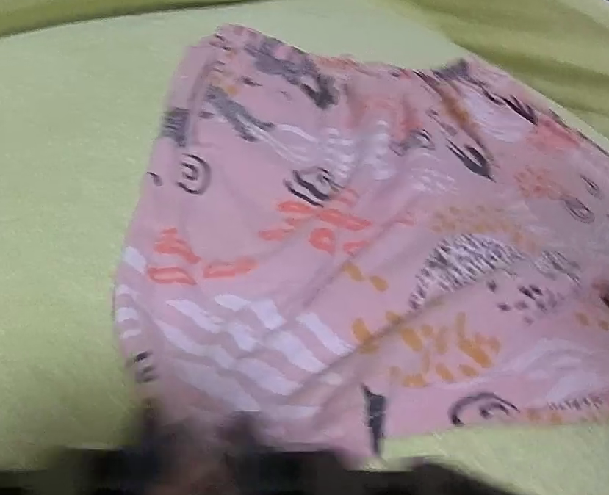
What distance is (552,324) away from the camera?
247 mm

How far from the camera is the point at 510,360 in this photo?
0.221m

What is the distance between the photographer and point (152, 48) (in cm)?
37.4

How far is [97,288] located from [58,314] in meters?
0.019

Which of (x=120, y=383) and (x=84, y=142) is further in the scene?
(x=84, y=142)

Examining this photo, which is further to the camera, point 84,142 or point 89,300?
point 84,142

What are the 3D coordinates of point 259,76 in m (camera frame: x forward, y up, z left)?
(0.353, 0.113, 0.027)

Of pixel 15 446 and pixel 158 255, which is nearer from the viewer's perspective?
pixel 15 446

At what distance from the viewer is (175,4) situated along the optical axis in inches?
18.38

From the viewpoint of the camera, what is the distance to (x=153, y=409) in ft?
0.532

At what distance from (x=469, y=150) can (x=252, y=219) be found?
7.89 inches

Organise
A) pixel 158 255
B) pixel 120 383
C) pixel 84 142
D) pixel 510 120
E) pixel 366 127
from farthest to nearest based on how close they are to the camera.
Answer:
pixel 510 120 → pixel 366 127 → pixel 84 142 → pixel 158 255 → pixel 120 383

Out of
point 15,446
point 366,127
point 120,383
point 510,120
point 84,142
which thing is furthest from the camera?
point 510,120

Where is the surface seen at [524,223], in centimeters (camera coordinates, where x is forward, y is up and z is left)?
(31.6, 1.7, -13.4)

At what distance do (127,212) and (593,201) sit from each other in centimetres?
34.6

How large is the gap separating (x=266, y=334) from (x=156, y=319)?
3.9cm

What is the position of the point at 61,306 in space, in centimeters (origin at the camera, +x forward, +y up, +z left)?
(18.5, -2.1, 8.7)

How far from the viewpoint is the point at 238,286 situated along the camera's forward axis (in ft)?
0.672

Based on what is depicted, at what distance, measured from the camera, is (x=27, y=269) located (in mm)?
192

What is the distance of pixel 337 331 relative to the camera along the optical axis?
0.201 metres

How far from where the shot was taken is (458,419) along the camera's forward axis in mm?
192

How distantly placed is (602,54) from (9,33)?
2.396 feet

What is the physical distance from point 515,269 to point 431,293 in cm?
6.3
